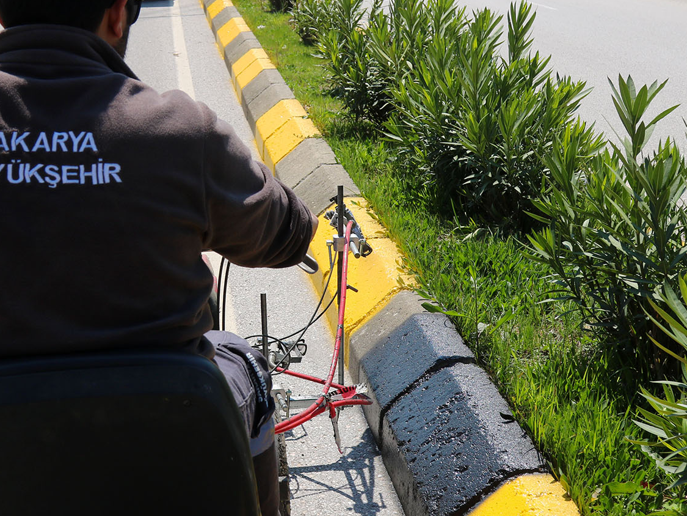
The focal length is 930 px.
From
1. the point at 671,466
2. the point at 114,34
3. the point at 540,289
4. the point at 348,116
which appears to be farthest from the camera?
the point at 348,116

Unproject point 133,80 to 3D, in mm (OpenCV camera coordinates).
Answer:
(-415, -350, 1792)

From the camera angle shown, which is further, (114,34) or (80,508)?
(114,34)

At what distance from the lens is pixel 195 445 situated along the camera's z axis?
1.52 m

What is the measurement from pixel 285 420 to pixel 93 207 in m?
1.44

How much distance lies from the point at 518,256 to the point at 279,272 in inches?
54.6

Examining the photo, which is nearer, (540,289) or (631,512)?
(631,512)

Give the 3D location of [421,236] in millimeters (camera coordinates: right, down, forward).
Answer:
(369, -105, 4443)

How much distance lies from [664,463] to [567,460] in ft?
1.62

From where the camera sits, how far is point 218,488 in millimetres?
1581

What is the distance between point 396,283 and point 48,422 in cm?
267

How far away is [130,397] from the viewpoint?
144 centimetres

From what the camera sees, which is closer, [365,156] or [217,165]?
[217,165]

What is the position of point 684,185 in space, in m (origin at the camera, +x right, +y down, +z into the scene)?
(1.11, -0.24, 3.10)

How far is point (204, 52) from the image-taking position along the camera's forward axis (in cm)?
1133

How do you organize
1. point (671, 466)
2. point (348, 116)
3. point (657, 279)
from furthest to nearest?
point (348, 116)
point (657, 279)
point (671, 466)

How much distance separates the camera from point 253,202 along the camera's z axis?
183cm

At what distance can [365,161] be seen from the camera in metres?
5.79

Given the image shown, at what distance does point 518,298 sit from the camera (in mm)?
3781

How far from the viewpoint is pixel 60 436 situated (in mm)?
1441

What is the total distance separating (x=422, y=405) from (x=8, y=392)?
77.6 inches

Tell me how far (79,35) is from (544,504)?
1.75 meters

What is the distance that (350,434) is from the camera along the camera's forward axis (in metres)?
3.50
